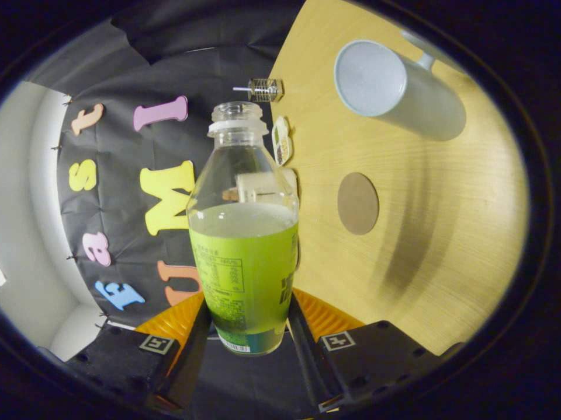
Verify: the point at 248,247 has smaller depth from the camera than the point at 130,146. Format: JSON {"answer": true}
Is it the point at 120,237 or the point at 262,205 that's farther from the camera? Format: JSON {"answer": "point at 120,237"}
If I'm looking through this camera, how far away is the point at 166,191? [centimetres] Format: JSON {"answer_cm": 69.5}
